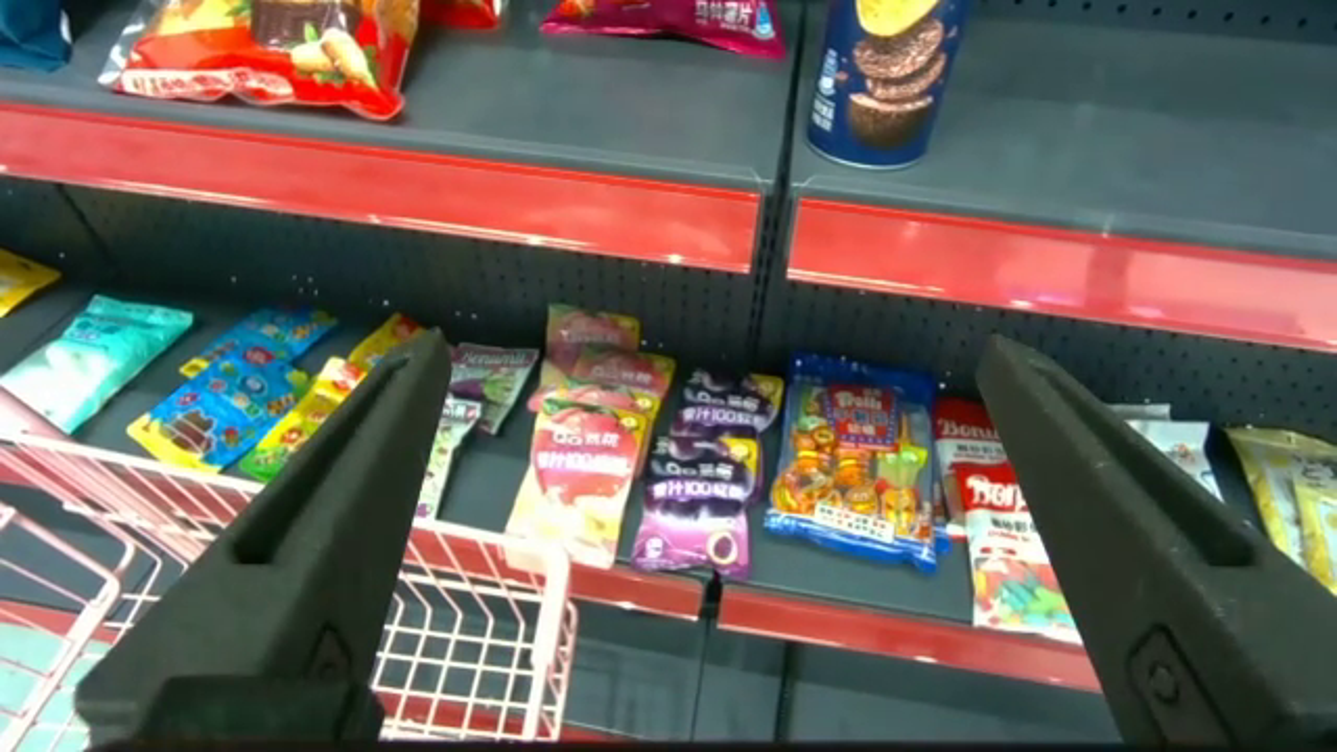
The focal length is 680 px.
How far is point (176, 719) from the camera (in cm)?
6.2
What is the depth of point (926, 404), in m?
0.74
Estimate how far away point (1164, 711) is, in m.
0.08
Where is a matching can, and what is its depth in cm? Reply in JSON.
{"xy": [893, 38], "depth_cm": 30.6}
